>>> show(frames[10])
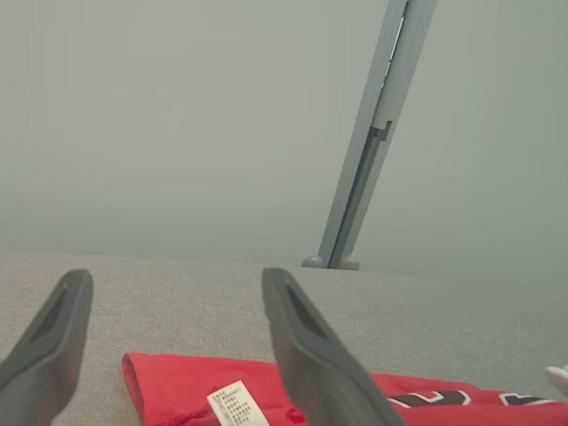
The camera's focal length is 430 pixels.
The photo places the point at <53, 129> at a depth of 62.9 centimetres.
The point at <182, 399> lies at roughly 25.5 centimetres from the camera.
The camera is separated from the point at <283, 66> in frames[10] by 70.2 centimetres.
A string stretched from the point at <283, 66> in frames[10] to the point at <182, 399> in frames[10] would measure 56.7 centimetres.
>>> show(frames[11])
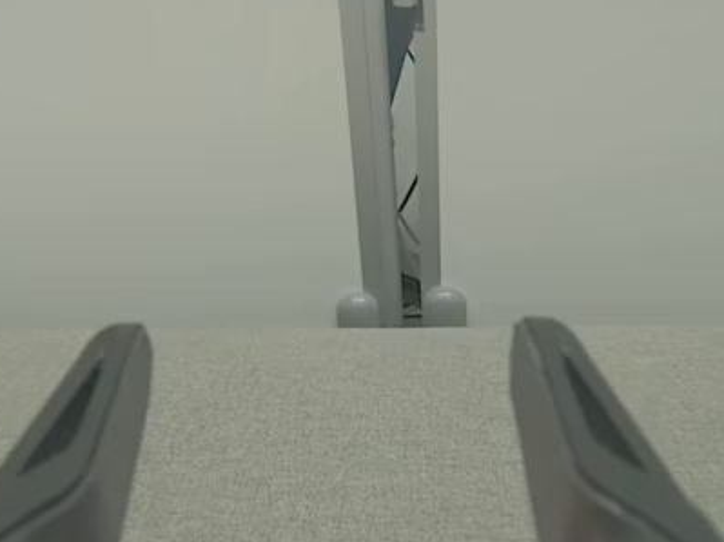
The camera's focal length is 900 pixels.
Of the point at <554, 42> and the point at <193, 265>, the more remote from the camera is the point at <193, 265>.
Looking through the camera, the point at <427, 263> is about 79.8 centimetres away.
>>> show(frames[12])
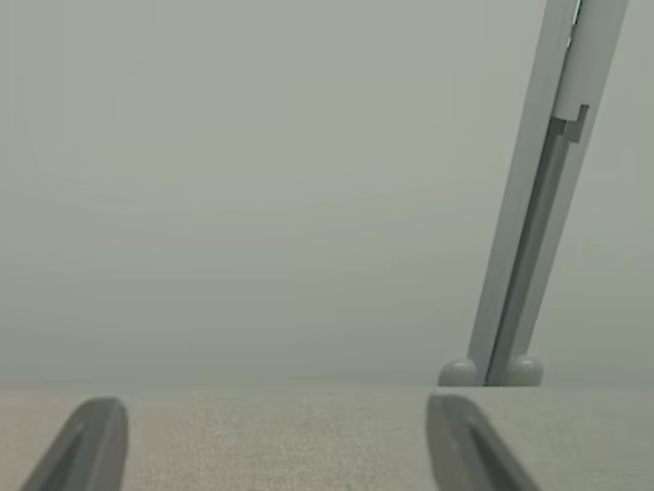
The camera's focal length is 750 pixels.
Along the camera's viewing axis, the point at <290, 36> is 65.1 centimetres out.
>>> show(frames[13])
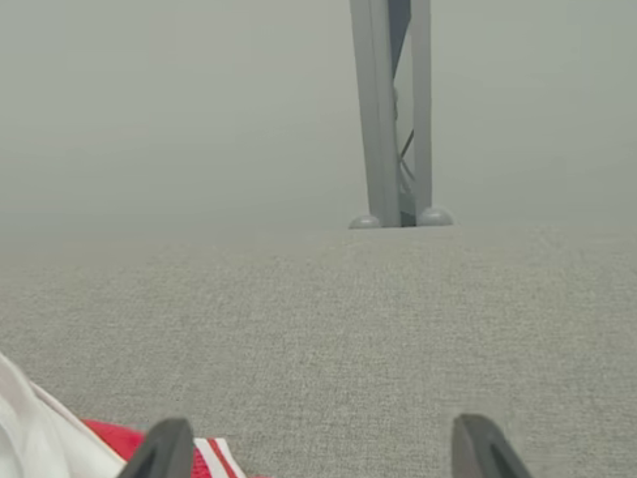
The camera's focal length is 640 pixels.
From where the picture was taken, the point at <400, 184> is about 74.0 centimetres away.
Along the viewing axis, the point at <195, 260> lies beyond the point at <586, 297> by 10.0 centimetres.
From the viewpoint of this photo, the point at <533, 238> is 40.9 centimetres away.
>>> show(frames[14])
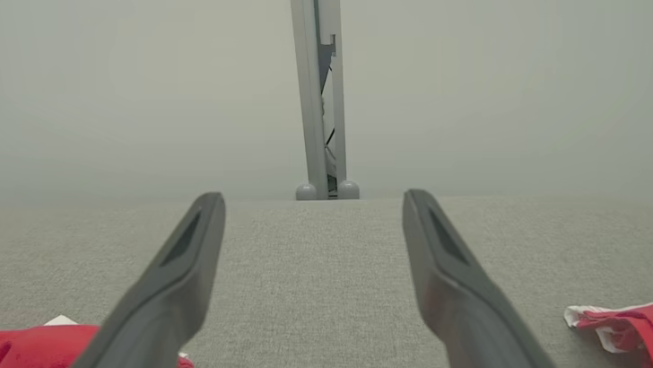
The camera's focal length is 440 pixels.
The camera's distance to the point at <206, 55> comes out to 70.1 centimetres.
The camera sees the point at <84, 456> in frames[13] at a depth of 16.8 centimetres.
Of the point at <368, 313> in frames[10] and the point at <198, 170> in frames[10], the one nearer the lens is the point at <368, 313> in frames[10].
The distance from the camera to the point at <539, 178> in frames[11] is 74.8 centimetres.
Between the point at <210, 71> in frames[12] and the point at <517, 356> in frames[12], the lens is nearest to the point at <210, 71> in frames[12].
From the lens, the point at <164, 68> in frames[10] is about 64.8 centimetres away.
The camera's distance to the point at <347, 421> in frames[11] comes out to 41.1 centimetres.
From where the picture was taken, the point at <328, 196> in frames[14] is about 83.5 centimetres away.
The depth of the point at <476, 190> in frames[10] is 89.1 centimetres.
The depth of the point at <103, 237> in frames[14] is 45.4 centimetres.
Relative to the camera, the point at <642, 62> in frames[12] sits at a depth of 72.6 centimetres.
